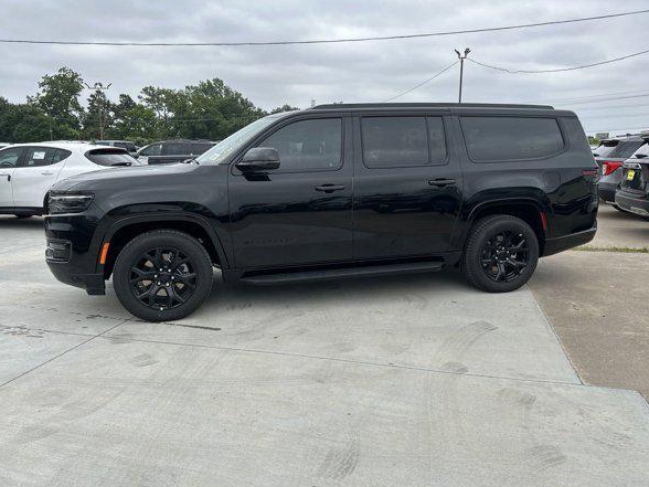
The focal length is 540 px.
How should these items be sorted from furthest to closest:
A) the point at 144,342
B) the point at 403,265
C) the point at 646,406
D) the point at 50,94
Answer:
the point at 50,94
the point at 403,265
the point at 144,342
the point at 646,406

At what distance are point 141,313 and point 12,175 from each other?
7.00 meters

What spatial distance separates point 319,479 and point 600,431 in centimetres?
162

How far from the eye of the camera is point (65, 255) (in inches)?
185

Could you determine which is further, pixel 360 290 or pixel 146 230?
pixel 360 290

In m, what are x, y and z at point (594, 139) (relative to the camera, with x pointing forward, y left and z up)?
(69.22, -34.69, 13.34)

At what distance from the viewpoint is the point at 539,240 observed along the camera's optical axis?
579cm

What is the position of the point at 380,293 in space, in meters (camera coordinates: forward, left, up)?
(5.68, -0.59, -0.52)

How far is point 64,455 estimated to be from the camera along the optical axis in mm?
2767

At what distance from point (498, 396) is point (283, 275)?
2289mm

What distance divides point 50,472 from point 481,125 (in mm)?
4756

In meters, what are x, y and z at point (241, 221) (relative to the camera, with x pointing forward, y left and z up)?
(4.80, 0.74, 0.20)

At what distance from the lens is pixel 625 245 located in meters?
8.54

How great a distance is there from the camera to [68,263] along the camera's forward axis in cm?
469

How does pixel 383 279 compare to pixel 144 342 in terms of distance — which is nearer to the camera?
pixel 144 342

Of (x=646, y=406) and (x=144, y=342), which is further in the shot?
(x=144, y=342)

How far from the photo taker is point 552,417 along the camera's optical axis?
10.3ft

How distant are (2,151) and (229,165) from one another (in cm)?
758

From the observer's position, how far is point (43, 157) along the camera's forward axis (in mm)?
10134

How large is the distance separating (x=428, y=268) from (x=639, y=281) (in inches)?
106

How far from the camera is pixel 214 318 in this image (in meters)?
4.92

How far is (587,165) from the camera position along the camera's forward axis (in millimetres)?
5731

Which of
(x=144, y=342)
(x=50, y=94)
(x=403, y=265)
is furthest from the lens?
(x=50, y=94)
